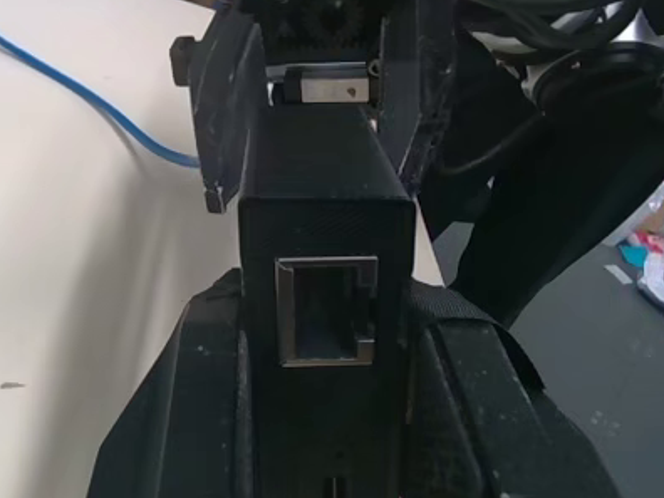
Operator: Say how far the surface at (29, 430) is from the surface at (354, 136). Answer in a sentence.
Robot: Going straight from the surface at (29, 430) to the surface at (354, 136) covers 139 mm.
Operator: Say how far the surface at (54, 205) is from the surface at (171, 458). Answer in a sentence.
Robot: Going straight from the surface at (54, 205) to the surface at (171, 458) covers 242 mm.
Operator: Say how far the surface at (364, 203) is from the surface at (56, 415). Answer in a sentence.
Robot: Going straight from the surface at (364, 203) to the surface at (56, 415) covers 152 mm.
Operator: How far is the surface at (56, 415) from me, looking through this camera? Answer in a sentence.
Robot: The surface at (56, 415) sits 189 mm from the camera.
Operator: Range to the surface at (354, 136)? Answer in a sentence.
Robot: Relative to the camera, the surface at (354, 136) sits at a depth of 100 mm.
